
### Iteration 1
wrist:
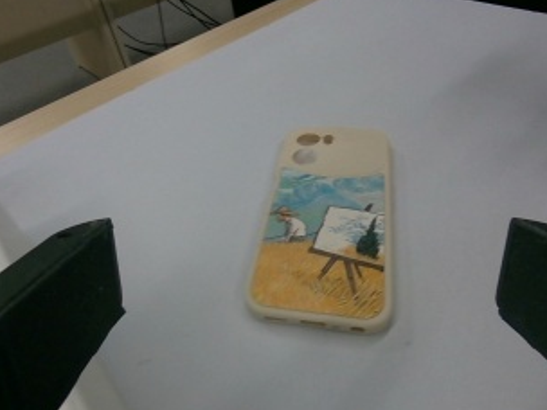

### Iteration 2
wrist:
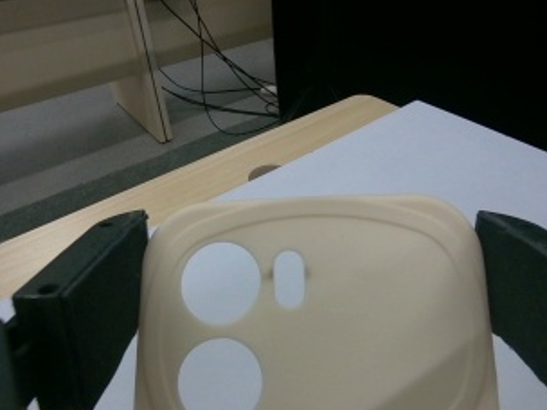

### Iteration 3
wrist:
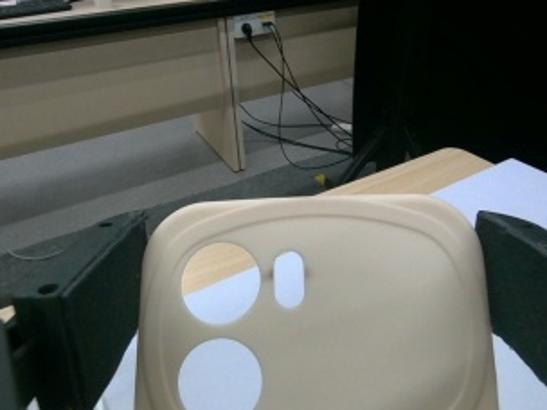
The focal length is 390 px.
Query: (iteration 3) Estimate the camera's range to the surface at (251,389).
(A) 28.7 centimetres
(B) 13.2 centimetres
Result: A
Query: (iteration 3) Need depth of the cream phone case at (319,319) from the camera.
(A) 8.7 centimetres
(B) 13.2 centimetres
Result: A
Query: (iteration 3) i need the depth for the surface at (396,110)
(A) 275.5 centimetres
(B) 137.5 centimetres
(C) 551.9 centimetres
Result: B
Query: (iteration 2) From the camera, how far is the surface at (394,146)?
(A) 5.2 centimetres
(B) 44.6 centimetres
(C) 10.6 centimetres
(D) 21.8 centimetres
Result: B
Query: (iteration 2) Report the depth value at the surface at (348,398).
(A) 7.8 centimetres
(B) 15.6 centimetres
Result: A
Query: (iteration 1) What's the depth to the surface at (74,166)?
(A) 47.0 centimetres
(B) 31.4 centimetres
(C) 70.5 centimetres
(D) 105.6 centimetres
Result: B
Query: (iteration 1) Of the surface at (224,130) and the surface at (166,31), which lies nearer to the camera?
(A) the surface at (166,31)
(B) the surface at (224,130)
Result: B
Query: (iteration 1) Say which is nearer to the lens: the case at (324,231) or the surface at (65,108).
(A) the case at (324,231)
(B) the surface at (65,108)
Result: A
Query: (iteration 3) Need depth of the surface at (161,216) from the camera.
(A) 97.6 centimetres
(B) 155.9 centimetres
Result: B
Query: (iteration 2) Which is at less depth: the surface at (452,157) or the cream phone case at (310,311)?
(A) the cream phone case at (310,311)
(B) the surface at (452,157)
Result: A
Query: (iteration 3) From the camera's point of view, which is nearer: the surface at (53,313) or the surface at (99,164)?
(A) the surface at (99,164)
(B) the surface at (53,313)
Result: B
